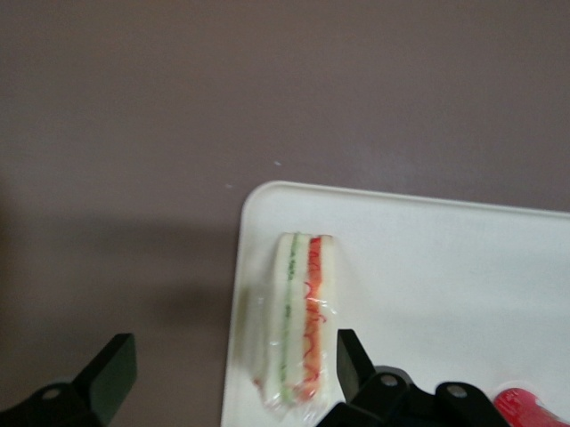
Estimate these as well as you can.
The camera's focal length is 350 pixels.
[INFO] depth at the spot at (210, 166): 0.327 meters
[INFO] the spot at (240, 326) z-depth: 0.329 meters
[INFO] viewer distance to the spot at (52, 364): 0.328 meters
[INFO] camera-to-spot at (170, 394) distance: 0.332 meters
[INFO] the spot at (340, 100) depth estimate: 0.329 meters
